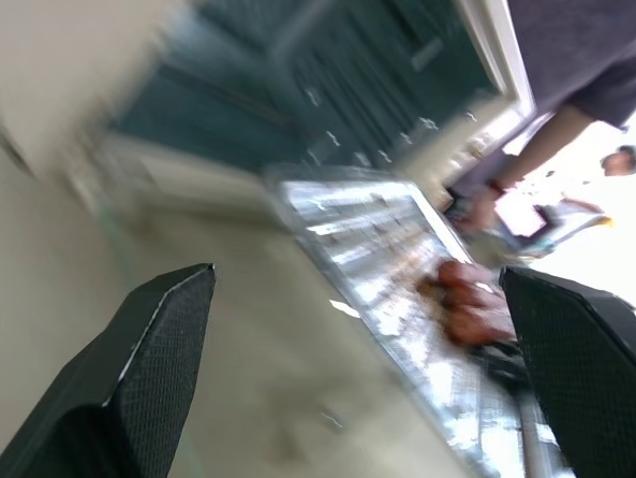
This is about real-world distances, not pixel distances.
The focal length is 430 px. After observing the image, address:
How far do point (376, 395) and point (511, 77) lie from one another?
10.67 inches

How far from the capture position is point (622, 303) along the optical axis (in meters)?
0.077

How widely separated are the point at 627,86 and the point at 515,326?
1.064 meters

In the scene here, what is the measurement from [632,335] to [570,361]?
0.011 meters

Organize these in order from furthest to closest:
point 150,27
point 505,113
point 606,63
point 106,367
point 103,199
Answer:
point 606,63 → point 505,113 → point 103,199 → point 150,27 → point 106,367

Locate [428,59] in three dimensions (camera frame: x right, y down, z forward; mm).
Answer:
(102, -165, 388)

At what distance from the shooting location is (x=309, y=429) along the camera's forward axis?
21.8cm

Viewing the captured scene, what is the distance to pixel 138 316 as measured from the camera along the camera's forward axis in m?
0.071

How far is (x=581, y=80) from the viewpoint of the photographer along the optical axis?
888mm

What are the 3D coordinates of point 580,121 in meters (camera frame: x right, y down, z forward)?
(0.588, -0.262, 0.931)

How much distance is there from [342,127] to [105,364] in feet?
1.284

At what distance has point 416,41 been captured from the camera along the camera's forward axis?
0.383 m

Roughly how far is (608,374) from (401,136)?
0.378m

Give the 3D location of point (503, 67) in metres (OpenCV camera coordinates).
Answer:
(0.150, -0.139, 0.338)

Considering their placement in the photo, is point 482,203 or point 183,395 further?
point 482,203

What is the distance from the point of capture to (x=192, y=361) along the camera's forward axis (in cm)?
8.8

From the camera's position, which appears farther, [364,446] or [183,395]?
[364,446]

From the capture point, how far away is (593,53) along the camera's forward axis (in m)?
0.855

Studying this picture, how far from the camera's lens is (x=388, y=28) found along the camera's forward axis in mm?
384

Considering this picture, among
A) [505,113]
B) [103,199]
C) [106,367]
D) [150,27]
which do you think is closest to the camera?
[106,367]

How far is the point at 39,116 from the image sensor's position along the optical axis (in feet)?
0.578

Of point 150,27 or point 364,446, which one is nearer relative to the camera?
point 150,27

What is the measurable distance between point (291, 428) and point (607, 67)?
40.38 inches
